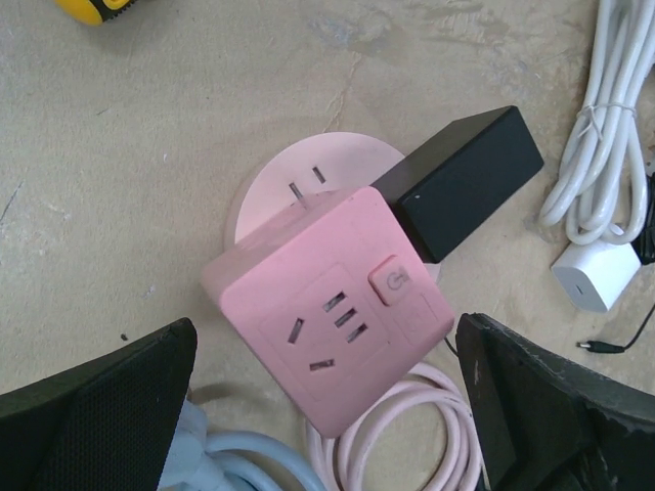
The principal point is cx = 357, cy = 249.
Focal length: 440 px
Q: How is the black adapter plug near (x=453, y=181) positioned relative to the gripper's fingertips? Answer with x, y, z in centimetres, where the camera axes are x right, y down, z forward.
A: (4.4, -4.9, 1.5)
